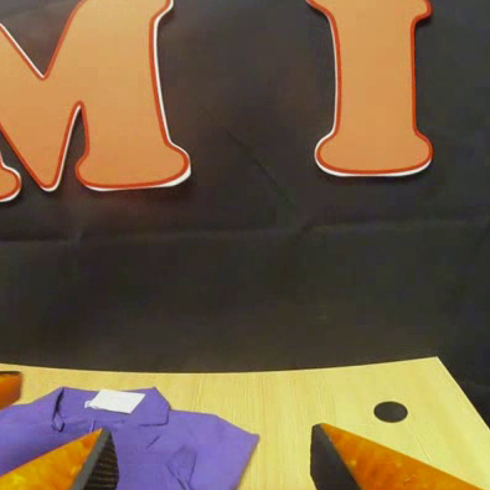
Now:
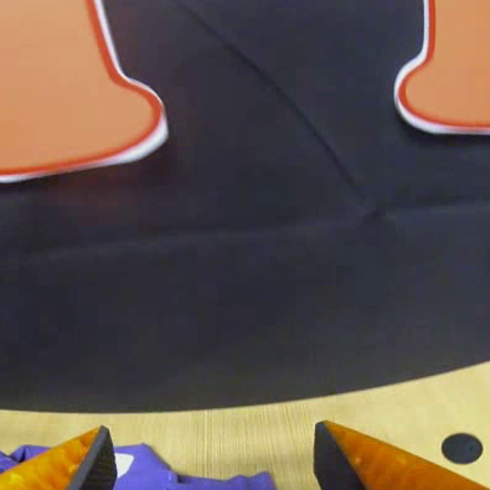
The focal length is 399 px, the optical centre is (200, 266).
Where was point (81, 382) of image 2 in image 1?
[115, 336]
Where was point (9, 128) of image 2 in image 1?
[107, 162]
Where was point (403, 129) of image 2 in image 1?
[322, 175]
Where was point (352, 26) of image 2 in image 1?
[291, 119]
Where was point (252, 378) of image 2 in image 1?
[234, 341]
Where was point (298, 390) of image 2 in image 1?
[268, 356]
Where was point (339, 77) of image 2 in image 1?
[282, 147]
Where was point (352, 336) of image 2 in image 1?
[303, 312]
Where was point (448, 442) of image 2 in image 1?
[380, 407]
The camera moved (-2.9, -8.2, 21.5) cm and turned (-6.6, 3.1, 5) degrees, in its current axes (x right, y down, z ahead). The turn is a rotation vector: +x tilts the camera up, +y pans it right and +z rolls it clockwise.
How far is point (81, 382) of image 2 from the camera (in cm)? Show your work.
Match in image 1: (115, 336)
Lens distortion: too large to triangulate
Estimated depth ≈ 43.2 cm
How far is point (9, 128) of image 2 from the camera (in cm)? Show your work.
Match in image 1: (107, 162)
Lens distortion: too large to triangulate
Estimated depth ≈ 22.3 cm
